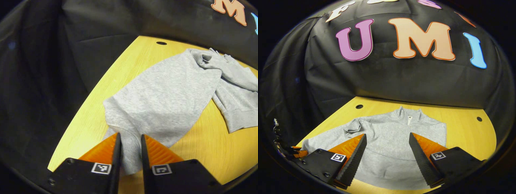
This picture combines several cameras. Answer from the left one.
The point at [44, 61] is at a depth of 36.0 cm.
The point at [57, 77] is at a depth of 48.0 cm.
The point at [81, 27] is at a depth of 41.9 cm.
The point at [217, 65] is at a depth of 31.9 cm.
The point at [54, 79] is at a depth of 46.7 cm.
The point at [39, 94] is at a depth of 38.7 cm.
